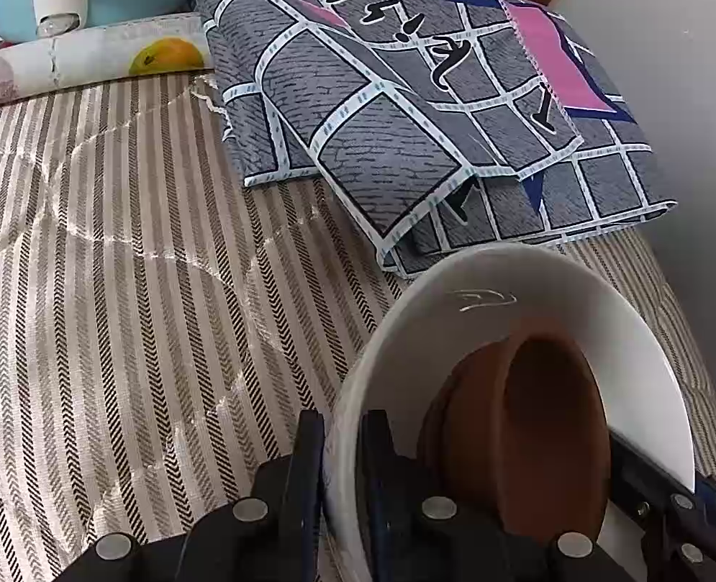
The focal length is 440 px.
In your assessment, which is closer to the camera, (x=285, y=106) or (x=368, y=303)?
(x=285, y=106)

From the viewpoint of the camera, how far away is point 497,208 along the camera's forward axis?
0.209 m

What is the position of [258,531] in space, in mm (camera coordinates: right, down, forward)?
(-18, 43, 70)

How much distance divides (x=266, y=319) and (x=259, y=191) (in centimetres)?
6.0

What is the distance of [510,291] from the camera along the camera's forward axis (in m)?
0.128

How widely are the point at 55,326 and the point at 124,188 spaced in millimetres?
66

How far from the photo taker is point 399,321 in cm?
9.7

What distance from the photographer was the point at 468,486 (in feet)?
0.293

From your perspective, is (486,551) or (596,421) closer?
(486,551)

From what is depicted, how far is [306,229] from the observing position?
0.586ft

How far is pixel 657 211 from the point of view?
232mm

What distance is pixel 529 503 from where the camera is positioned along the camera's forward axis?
0.112 m

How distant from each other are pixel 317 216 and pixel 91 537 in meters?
0.148

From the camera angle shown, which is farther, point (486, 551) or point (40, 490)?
point (40, 490)

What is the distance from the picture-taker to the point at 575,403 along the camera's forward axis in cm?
12.4

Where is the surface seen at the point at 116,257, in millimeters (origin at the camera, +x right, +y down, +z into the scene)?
(-89, -13, 147)

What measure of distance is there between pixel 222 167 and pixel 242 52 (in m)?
0.052
